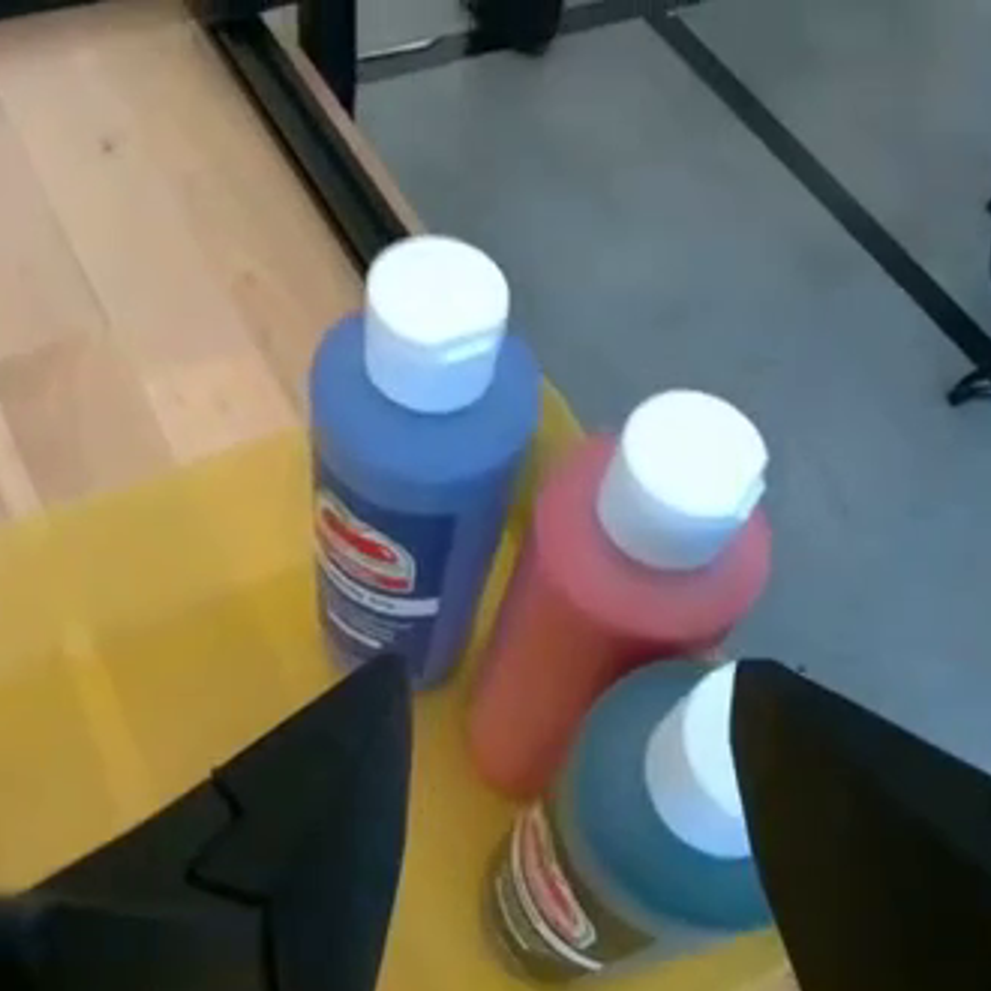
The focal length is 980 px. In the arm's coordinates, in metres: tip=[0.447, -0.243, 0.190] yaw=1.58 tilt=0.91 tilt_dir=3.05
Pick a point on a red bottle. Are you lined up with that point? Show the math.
Red bottle: at (608, 602)
Going straight down, the gripper lands at: (436, 956)
Error right in the image ≈ 0.019 m
Error up in the image ≈ 0.046 m
Image right, in the arm's axes = (cos(yaw), sin(yaw)) = (cos(1.58), sin(1.58)) = (-0.009, 1.000)
Image up, in the arm's axes = (-sin(yaw), cos(yaw)) = (-1.000, -0.009)
Move = error right × image right + error up × image up = 0.019 × (-0.009, 1.000) + 0.046 × (-1.000, -0.009) = (-0.046, 0.019) m
New position = tip + move = (0.447, -0.243) + (-0.046, 0.019) = (0.401, -0.224) m
Length of the move = √((-0.046)² + 0.019²) = 0.050 m
Lined up (within 0.02 m)? 0.050 ≥ 0.02, so no
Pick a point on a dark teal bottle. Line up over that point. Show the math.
Dark teal bottle: at (644, 848)
Going straight down, the gripper lands at: (436, 956)
Error right in the image ≈ 0.023 m
Error up in the image ≈ -0.001 m
Image right, in the arm's axes = (cos(yaw), sin(yaw)) = (cos(1.58), sin(1.58)) = (-0.009, 1.000)
Image up, in the arm's axes = (-sin(yaw), cos(yaw)) = (-1.000, -0.009)
Move = error right × image right + error up × image up = 0.023 × (-0.009, 1.000) + (-0.001) × (-1.000, -0.009) = (0.001, 0.023) m
New position = tip + move = (0.447, -0.243) + (0.001, 0.023) = (0.448, -0.220) m
Length of the move = √(0.001² + 0.023²) = 0.023 m
Lined up to begin with (within 0.02 m)? 0.023 ≥ 0.02, so no
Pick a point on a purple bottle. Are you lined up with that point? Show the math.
Purple bottle: at (415, 478)
Going straight down, the gripper lands at: (436, 956)
Error right in the image ≈ -0.018 m
Error up in the image ≈ 0.072 m
Image right, in the arm's axes = (cos(yaw), sin(yaw)) = (cos(1.58), sin(1.58)) = (-0.009, 1.000)
Image up, in the arm's axes = (-sin(yaw), cos(yaw)) = (-1.000, -0.009)
Move = error right × image right + error up × image up = -0.018 × (-0.009, 1.000) + 0.072 × (-1.000, -0.009) = (-0.072, -0.019) m
New position = tip + move = (0.447, -0.243) + (-0.072, -0.019) = (0.375, -0.262) m
Length of the move = √((-0.072)² + (-0.019)²) = 0.074 m
Lined up (within 0.02 m)? 0.074 ≥ 0.02, so no
